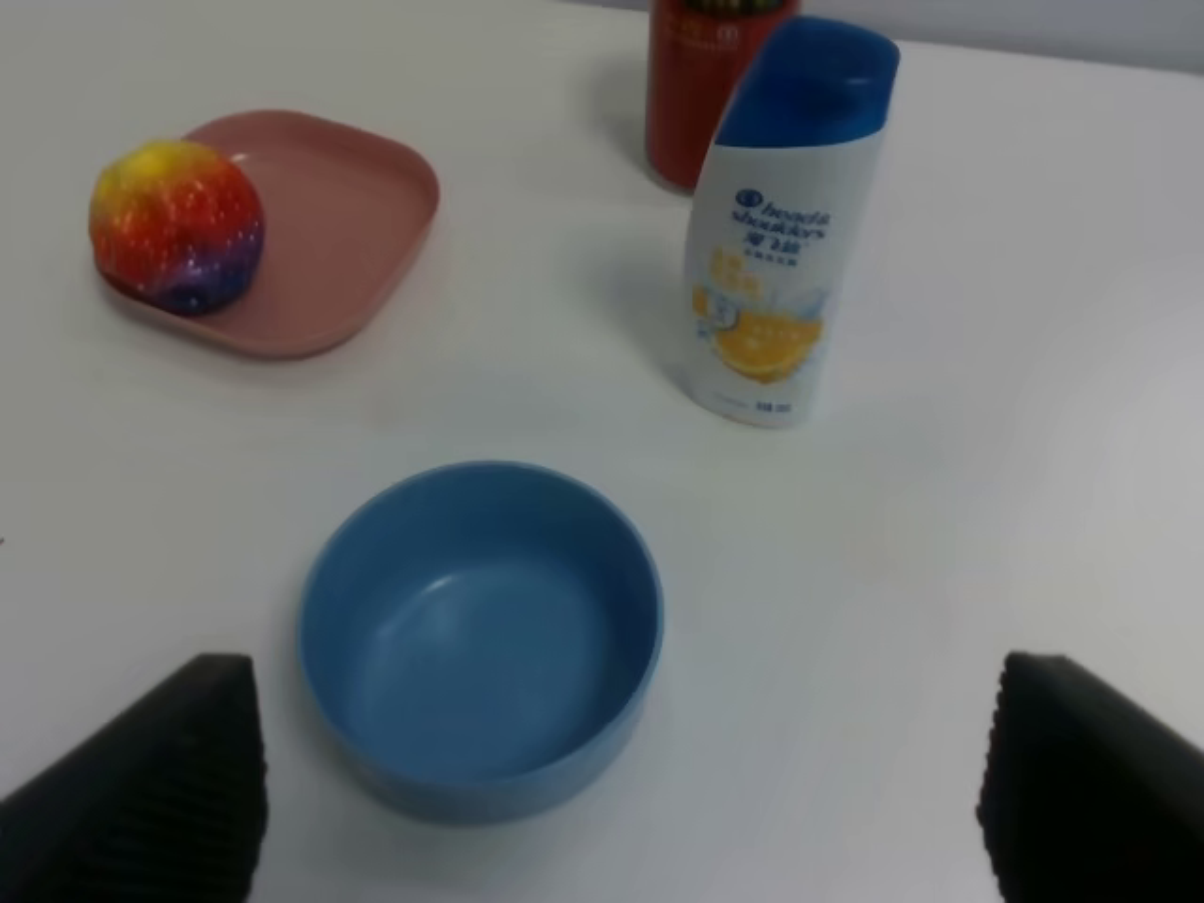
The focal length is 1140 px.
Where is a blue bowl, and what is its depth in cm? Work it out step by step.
Location: (478, 638)
Endpoints: (408, 479), (567, 797)
Size in the image = sqrt((567 - 408)**2 + (797 - 479)**2) = 356 px
True size ~ 11.4 cm
Distance = focal length * true size / size in the image = 1140 * 11.4 / 356 = 36.5 cm
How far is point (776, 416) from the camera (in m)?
0.465
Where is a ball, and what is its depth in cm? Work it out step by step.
Location: (177, 211)
Endpoints: (146, 300), (207, 148)
Size in the image = sqrt((207 - 146)**2 + (300 - 148)**2) = 164 px
True size ~ 6.6 cm
Distance = focal length * true size / size in the image = 1140 * 6.6 / 164 = 45.9 cm
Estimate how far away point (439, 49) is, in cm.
61.3
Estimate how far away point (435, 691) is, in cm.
38.9
